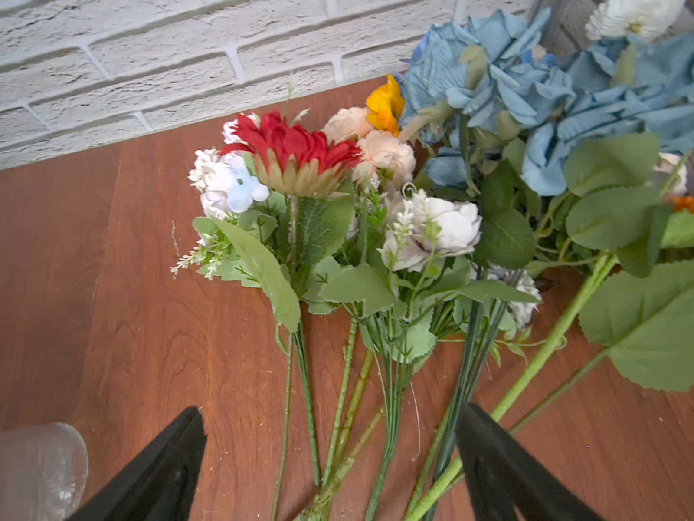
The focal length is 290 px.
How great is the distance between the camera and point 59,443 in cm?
28.1

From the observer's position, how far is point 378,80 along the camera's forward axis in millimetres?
412

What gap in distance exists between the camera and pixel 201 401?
28.2 cm

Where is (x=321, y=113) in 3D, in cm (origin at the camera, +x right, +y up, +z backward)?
(-3.6, 19.0, -39.9)

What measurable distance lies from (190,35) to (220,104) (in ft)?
0.28

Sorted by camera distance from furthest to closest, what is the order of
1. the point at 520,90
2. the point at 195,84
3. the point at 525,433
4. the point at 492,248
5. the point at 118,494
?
the point at 195,84, the point at 525,433, the point at 492,248, the point at 520,90, the point at 118,494

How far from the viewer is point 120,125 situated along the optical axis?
401 mm

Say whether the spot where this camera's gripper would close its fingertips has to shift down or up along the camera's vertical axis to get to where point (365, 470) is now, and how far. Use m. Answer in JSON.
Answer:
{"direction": "down", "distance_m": 0.115}

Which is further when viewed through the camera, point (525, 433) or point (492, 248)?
point (525, 433)

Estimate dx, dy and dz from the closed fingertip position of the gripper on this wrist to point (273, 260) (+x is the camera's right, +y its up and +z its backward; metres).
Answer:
(-0.046, 0.049, -0.102)

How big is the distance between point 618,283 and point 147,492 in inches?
11.14

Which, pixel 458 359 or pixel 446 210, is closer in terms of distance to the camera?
pixel 446 210

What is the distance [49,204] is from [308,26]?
43.4 cm

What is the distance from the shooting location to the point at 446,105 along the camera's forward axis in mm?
219

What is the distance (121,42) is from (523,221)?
45.1 cm

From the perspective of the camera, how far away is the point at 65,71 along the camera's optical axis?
0.33m

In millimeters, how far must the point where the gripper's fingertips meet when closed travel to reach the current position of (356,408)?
184

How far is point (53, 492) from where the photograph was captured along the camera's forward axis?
266 mm

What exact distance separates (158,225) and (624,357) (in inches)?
18.66

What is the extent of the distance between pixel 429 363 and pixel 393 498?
104 mm

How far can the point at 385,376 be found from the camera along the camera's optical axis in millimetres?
271

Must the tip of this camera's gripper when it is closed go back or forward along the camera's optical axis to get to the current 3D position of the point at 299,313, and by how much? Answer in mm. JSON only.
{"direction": "forward", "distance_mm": 105}

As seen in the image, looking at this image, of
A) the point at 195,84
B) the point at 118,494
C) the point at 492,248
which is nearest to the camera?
the point at 118,494

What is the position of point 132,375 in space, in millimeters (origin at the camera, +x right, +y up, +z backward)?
(-228, -113, -298)

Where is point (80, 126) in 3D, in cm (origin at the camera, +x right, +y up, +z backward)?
(-37.5, 17.6, -38.8)

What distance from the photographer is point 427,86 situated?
0.22 meters

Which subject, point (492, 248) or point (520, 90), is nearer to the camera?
point (520, 90)
